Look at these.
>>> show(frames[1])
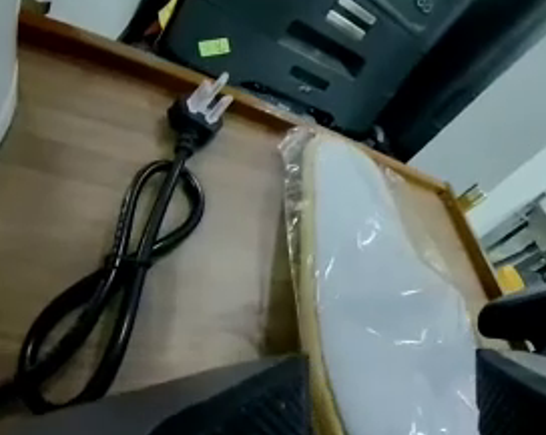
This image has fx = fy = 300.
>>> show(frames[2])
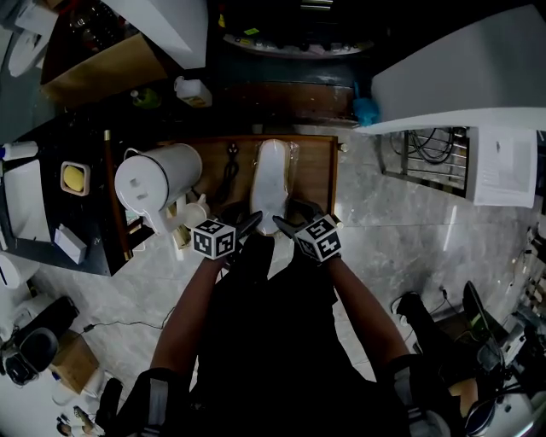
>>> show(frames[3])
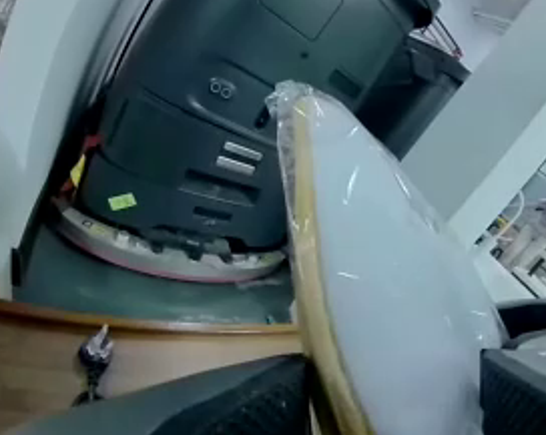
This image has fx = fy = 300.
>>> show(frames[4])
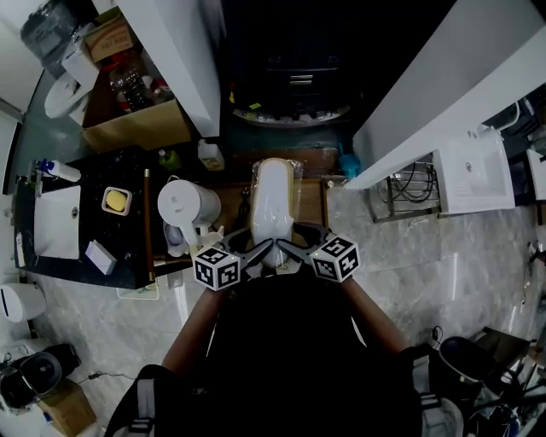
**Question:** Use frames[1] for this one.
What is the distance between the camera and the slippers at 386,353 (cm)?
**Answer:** About 11.4 cm.

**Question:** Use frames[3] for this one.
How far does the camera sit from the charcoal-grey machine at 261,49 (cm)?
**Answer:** About 61.7 cm.

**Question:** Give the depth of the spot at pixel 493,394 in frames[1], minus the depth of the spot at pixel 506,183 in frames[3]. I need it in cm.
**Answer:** -51.0 cm.

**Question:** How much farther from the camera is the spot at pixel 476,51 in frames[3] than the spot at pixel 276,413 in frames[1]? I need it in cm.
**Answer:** 463.4 cm.

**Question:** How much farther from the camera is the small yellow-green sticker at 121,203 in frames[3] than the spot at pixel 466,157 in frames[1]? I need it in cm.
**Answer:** 14.0 cm.

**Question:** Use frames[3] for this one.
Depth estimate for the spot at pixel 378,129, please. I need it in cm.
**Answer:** About 103.9 cm.

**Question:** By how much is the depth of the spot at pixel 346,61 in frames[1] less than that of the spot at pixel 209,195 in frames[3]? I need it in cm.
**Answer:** 14.2 cm.

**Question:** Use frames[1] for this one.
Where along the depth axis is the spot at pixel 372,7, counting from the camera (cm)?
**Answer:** About 54.4 cm.

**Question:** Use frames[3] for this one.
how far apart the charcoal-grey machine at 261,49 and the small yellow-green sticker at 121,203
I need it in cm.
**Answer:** About 47.0 cm.

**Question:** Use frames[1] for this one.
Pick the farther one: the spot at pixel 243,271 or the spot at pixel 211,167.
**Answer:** The spot at pixel 211,167.

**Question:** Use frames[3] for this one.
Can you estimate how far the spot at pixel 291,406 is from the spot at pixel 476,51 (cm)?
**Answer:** About 700.5 cm.

